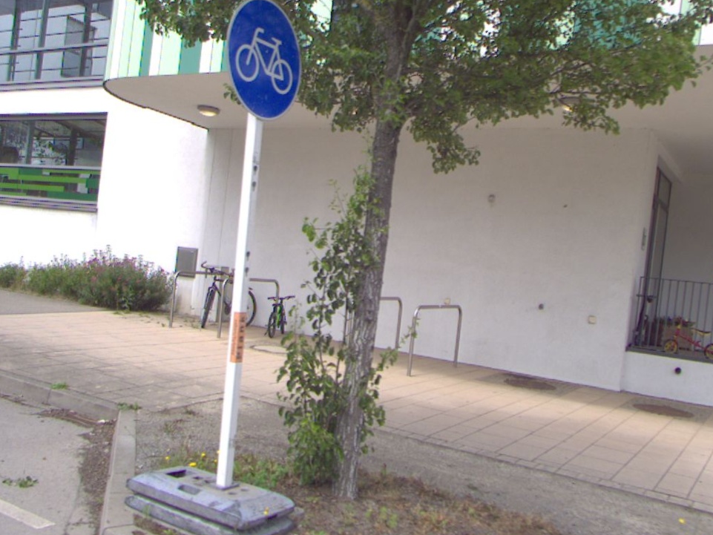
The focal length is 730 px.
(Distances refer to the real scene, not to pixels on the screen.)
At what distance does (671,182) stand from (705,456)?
7392 millimetres

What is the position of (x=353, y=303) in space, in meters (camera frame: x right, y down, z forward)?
(-0.02, 0.20, 4.29)

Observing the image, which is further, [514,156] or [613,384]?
[514,156]

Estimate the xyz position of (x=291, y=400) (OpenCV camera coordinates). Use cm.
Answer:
(-67, 130, 741)

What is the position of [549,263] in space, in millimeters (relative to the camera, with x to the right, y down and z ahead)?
(2857, -52, 10841)

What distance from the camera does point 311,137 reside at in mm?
13215

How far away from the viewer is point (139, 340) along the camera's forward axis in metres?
10.3

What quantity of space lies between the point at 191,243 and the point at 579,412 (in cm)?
879

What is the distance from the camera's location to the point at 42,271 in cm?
1458

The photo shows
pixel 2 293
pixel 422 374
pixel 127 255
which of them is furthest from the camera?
pixel 127 255

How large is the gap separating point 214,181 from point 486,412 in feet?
27.4

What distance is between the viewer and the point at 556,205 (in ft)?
35.5

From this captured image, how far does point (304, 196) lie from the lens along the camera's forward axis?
13.2 metres

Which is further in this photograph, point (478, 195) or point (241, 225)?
point (241, 225)

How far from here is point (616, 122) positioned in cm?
493

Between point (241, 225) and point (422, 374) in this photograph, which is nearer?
point (422, 374)

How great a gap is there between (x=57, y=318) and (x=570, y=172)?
26.7 feet

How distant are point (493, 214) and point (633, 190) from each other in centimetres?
205

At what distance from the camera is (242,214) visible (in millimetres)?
13932

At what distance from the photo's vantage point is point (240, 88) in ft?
12.0

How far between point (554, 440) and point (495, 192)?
5.24 meters

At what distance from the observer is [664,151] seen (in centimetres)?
1119

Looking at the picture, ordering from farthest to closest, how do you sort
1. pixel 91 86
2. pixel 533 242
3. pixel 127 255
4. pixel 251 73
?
pixel 91 86 > pixel 127 255 > pixel 533 242 > pixel 251 73
